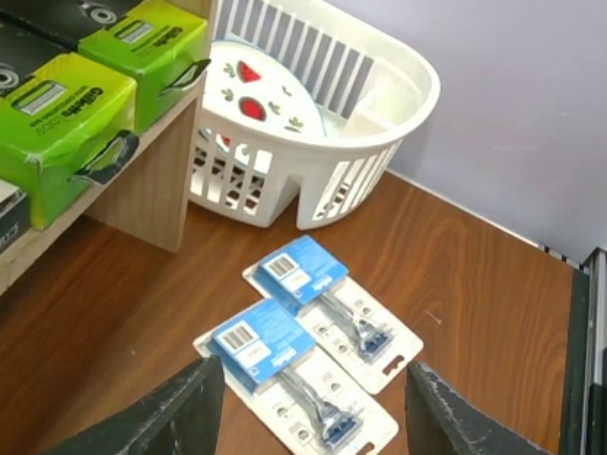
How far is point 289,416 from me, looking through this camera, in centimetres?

Roughly 52.5 cm from the viewpoint.

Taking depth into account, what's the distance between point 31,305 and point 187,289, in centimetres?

They're about 14.6 cm apart.

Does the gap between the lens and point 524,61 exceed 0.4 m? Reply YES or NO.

YES

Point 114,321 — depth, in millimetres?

Its depth is about 553 mm.

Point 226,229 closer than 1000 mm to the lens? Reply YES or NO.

YES

